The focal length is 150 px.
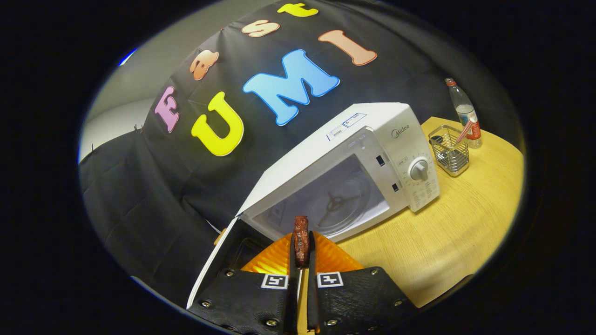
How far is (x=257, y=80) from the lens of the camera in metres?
0.54

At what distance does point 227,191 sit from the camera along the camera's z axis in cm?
74.3

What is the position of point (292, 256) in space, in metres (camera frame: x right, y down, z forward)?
(-0.007, 0.066, 0.091)

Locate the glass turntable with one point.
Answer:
(337, 205)

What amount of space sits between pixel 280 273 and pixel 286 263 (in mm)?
13

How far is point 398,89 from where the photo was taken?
46.9 cm

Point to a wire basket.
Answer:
(449, 151)

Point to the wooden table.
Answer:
(447, 241)

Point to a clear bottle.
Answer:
(465, 114)

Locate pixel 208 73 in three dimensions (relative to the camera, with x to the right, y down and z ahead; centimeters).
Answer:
(-50.9, -62.4, 52.9)

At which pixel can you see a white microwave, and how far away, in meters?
[372,153], 0.200 meters

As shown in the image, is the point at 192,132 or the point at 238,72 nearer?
the point at 238,72

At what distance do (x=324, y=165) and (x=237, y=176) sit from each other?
2.002 feet

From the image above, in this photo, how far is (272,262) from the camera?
8.2 centimetres

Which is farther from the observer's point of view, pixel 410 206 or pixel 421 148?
pixel 410 206

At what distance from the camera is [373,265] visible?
0.724 feet

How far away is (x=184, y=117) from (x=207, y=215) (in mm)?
702

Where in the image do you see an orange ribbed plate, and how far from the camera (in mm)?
(279, 258), 88 mm

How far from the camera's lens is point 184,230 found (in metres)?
0.64

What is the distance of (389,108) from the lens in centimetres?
18.1

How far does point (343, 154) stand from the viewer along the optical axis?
0.20 meters

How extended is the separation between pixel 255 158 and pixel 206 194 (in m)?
0.42

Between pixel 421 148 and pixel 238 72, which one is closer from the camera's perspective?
pixel 421 148
